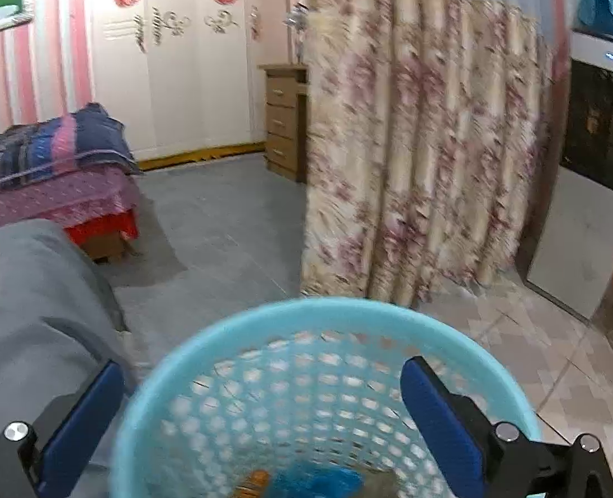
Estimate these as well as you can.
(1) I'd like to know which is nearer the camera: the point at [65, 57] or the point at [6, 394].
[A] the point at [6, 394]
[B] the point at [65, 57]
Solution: A
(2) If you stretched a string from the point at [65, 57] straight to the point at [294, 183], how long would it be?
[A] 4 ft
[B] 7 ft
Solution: B
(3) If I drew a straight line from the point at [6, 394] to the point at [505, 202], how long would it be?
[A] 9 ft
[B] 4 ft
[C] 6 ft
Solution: B
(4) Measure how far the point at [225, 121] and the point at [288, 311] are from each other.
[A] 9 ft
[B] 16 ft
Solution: A
